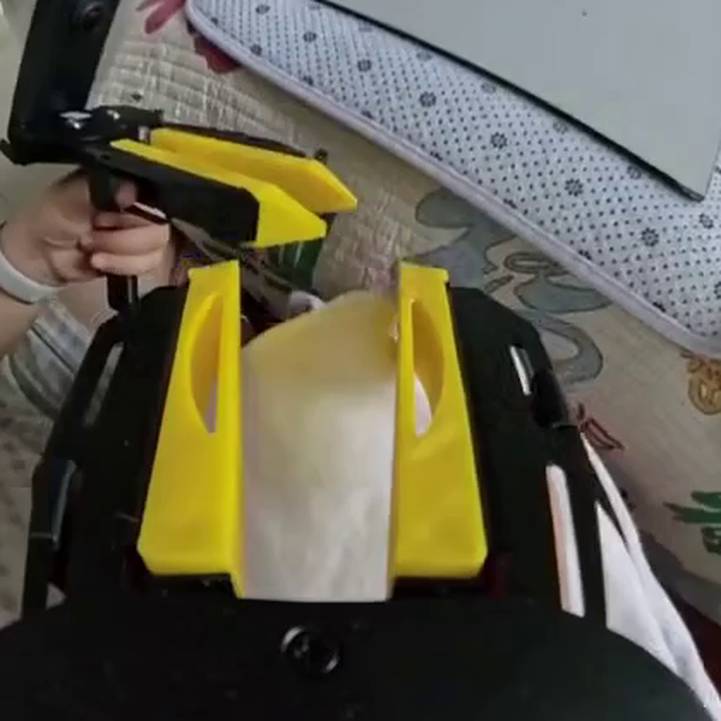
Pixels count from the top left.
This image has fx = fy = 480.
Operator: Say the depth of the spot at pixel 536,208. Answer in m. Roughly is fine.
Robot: About 0.31 metres
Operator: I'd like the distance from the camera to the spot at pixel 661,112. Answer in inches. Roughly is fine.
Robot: About 12 inches
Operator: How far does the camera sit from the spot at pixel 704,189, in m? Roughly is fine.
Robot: About 0.28 metres
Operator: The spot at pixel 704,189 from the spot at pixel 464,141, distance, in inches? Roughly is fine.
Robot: About 7 inches
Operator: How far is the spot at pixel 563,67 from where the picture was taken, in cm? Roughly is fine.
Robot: About 32 centimetres
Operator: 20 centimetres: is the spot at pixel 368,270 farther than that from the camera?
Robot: Yes
